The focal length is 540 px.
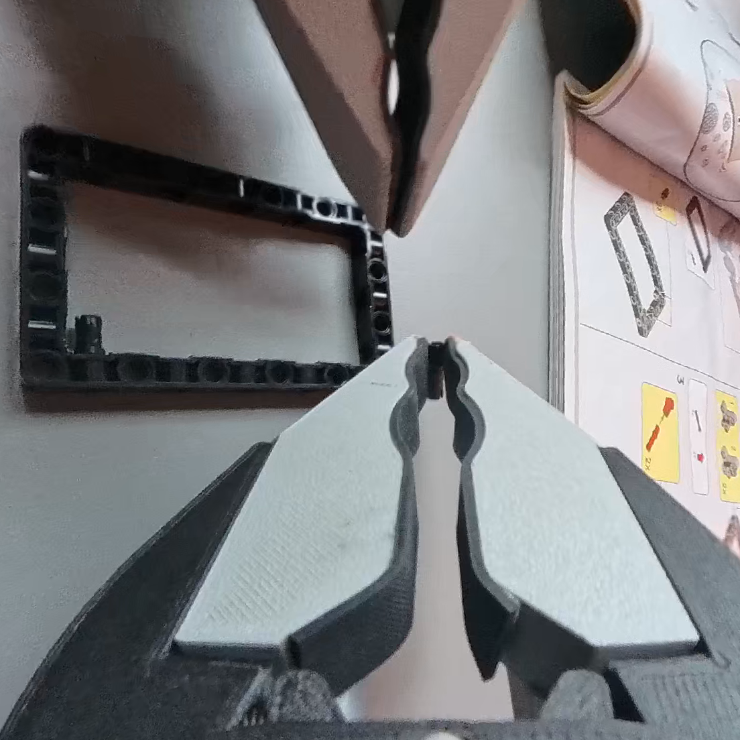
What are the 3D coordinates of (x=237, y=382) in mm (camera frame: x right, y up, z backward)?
(-31, -4, -138)

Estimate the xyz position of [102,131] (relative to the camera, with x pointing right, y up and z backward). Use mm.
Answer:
(-61, 56, -141)

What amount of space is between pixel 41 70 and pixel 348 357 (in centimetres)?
9.7

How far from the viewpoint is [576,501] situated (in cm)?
8.0

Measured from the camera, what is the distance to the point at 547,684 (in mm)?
66

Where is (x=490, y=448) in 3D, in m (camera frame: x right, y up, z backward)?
(0.022, -0.014, -0.092)

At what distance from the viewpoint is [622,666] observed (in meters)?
0.057

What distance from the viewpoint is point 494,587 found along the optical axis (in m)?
0.068

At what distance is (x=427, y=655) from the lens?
15.4 cm

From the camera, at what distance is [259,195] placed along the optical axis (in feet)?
0.493

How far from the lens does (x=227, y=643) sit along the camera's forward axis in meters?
0.065

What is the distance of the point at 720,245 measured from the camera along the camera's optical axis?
0.287 meters

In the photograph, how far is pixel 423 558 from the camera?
160 mm
